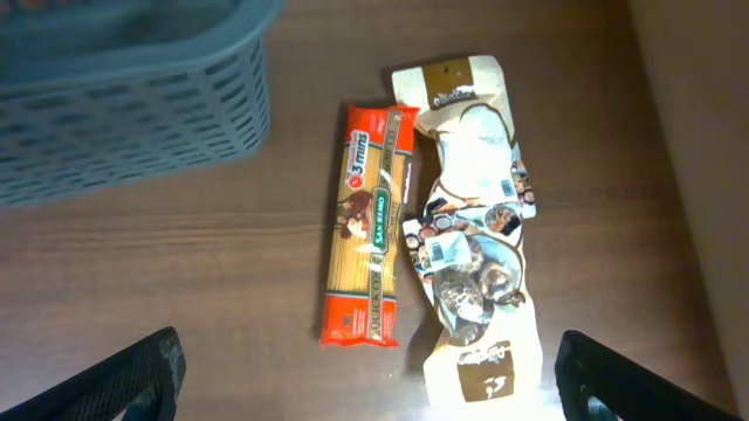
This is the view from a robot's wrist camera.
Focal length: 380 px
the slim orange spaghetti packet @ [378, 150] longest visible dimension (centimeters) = 28
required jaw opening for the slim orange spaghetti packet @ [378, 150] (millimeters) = 78
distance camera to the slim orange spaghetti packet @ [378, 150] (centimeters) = 47
